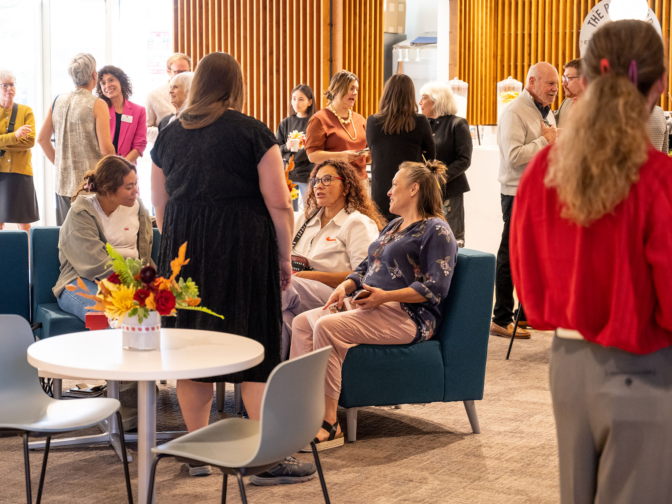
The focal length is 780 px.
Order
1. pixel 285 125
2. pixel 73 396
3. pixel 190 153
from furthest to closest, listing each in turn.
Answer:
pixel 285 125 > pixel 73 396 > pixel 190 153

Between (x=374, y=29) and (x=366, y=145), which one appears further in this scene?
(x=374, y=29)

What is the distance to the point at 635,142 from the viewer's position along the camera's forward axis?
1.40 metres

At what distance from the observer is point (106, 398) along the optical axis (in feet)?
8.68

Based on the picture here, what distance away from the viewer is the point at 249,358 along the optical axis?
2228mm

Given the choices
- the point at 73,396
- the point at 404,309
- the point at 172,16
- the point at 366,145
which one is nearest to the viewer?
the point at 404,309

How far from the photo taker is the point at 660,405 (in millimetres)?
1441

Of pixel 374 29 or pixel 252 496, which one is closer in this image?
pixel 252 496

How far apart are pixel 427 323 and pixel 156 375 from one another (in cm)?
154

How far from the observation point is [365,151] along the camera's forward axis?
506 cm

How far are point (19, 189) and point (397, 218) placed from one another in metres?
3.88

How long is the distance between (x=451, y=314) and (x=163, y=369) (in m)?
1.61

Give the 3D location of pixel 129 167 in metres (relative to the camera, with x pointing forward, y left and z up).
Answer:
(3.85, 1.02, 0.41)

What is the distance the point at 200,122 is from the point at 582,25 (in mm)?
7350

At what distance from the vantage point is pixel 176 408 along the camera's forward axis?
3842mm

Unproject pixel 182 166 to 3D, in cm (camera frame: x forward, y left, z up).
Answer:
(272, 53, 30)

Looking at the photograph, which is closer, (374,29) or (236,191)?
(236,191)

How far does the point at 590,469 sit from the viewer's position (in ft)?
5.00

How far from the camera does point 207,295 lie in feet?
8.99

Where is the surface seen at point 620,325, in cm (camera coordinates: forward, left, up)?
(142, -52, -13)

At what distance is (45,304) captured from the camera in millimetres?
3905

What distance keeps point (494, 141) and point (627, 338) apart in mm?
7602

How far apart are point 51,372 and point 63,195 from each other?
2975mm
